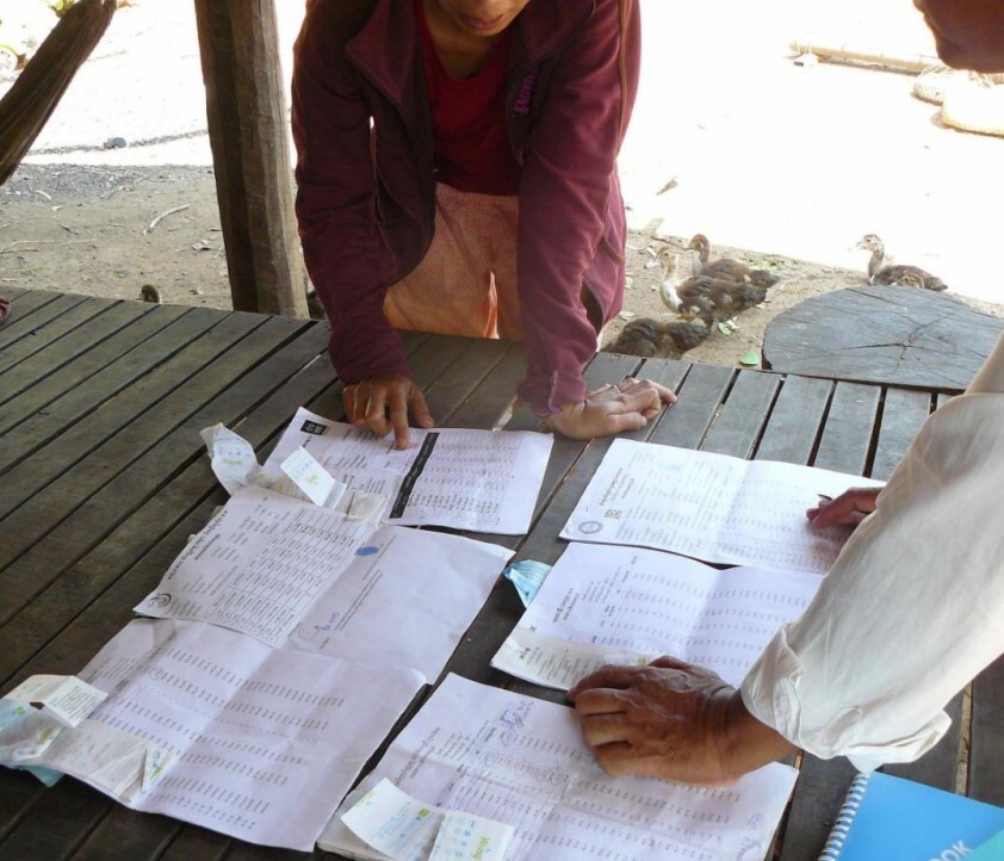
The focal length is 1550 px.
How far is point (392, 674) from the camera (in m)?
1.176
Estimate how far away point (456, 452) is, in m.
1.496
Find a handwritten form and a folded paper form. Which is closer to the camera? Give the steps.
Handwritten form: pixel (561, 786), depth ~ 107.7 cm
Folded paper form: pixel (649, 614), depth ~ 122.3 cm
Comparison: 107.7 < 122.3
Closer: handwritten form
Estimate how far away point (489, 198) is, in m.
1.709
